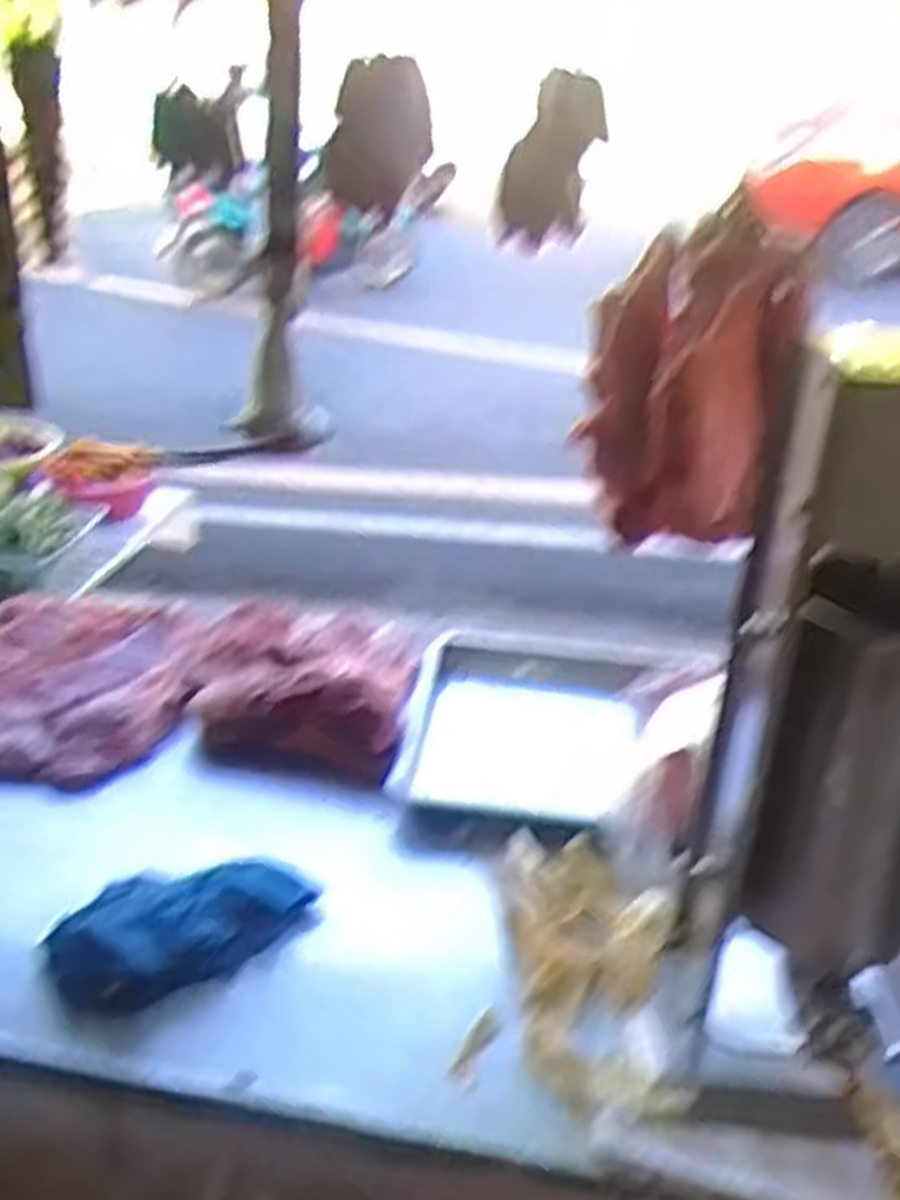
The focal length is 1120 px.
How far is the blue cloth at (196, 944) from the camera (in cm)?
111.2
